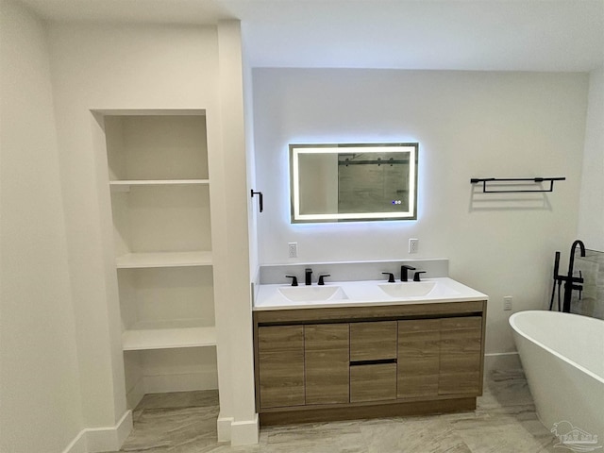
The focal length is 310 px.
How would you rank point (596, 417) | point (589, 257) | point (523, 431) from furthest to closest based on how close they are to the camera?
1. point (589, 257)
2. point (523, 431)
3. point (596, 417)

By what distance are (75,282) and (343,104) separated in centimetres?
226

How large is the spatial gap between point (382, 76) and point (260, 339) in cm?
221

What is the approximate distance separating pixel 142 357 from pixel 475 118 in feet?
10.9

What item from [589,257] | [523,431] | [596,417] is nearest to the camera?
[596,417]

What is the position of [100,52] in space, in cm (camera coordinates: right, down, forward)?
(-116, -100, 180)

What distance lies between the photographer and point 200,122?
7.55 feet

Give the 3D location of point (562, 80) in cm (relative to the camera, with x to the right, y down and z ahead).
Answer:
(218, -122, 262)

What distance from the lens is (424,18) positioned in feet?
5.74

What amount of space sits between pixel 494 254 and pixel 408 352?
4.15 feet

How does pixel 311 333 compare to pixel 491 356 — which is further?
pixel 491 356

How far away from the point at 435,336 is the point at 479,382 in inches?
19.2

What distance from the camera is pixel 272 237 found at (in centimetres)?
259

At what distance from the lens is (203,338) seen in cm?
217

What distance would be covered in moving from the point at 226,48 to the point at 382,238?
1.80 metres

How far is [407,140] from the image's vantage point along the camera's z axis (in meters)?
2.58

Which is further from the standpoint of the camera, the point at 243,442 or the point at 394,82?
the point at 394,82

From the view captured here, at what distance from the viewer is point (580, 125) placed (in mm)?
2666

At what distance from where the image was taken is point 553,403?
78.8 inches

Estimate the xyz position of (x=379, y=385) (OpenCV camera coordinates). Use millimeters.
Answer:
(539, 1100, 2166)

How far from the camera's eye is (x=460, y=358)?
2199mm

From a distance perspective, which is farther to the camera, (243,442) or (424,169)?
(424,169)

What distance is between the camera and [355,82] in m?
2.51
